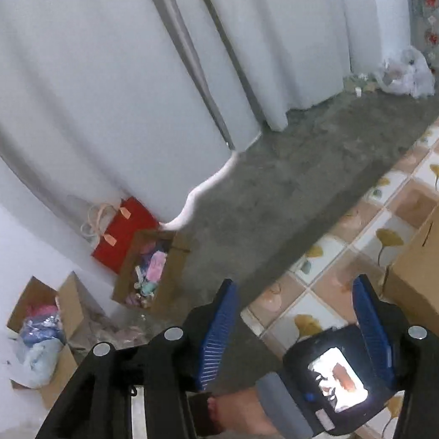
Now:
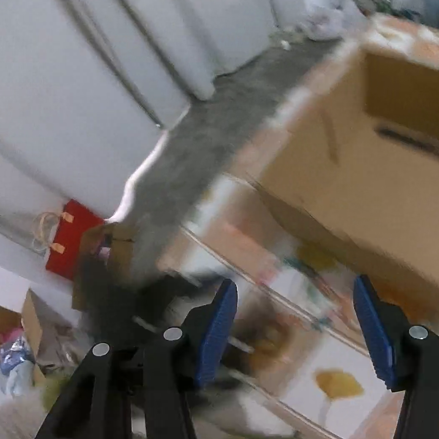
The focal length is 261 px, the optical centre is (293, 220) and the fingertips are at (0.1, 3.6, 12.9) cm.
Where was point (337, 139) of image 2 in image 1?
[431, 233]
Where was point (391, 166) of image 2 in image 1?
out of view
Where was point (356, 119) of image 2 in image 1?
out of view
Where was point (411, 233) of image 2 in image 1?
out of view
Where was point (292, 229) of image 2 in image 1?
[392, 296]
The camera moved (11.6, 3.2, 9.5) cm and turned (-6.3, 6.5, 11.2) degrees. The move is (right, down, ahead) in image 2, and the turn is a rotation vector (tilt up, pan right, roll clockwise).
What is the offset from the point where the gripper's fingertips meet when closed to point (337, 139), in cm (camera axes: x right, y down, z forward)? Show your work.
Same point in image 1: (431, 233)
Lens distortion: too large to triangulate
Depth ≈ 28.7 cm
Right of the camera ≈ 5.1 cm
Down from the camera ≈ -9.2 cm
From the fingertips = (right, down, depth) − fingertips = (5.1, -9.2, 28.7) − (0.1, 3.6, 12.9) = (5.0, -12.8, 15.8) cm
Would closing now pinch that exact spot? no
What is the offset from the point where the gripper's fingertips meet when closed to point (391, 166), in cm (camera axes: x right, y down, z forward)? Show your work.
Same point in image 1: out of view, so can't triangulate
Depth ≈ 30.1 cm
Right of the camera ≈ 12.2 cm
Down from the camera ≈ -6.7 cm
From the fingertips = (right, down, depth) − fingertips = (12.2, -6.7, 30.1) − (0.1, 3.6, 12.9) = (12.1, -10.3, 17.2) cm
Would closing now pinch that exact spot? no
